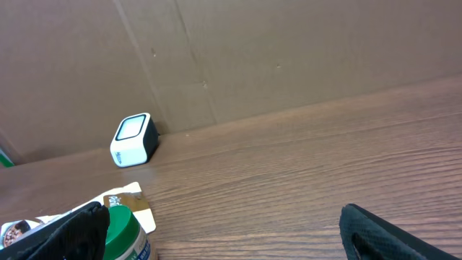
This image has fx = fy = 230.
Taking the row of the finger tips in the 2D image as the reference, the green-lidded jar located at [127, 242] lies below it.
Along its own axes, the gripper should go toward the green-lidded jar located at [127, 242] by 11.2 centimetres to the left and 14.7 centimetres down.
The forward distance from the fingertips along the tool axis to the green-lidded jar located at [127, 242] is 10.7 centimetres.
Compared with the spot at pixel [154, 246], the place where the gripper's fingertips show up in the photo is higher.
